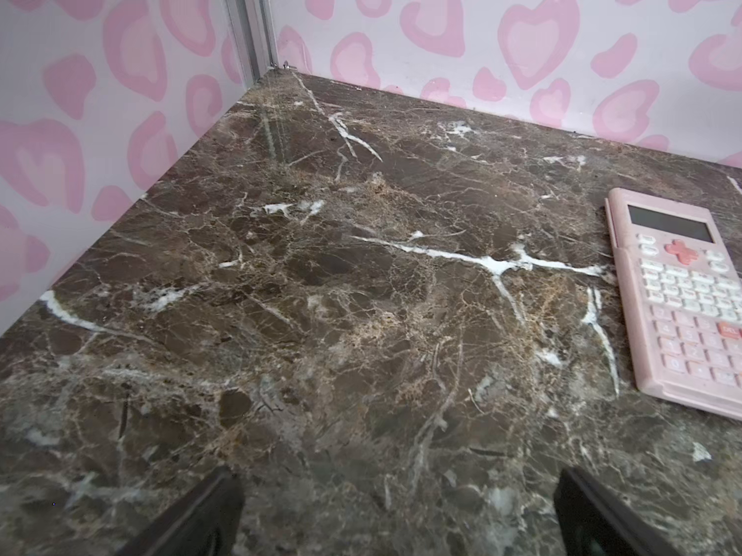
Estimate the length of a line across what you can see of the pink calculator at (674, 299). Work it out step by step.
Actual span ≈ 16.5 cm
Edge pixels: (623, 189), (729, 416)
Span in the image = √((729 − 623)² + (416 − 189)²) = 251 px
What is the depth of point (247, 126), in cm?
29.7
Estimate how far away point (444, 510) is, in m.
0.148
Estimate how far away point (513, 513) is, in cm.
14.9
